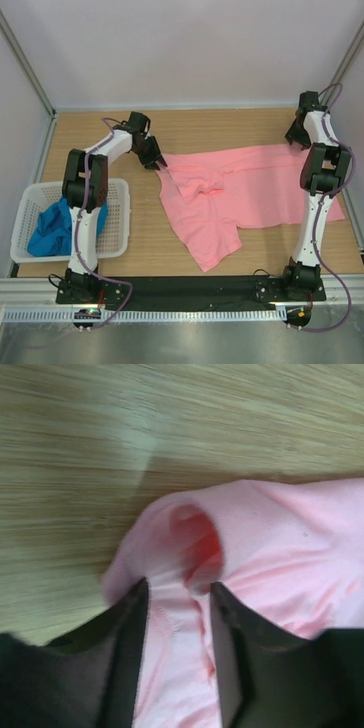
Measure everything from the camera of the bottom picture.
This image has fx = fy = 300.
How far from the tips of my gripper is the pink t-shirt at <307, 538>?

8.5 centimeters

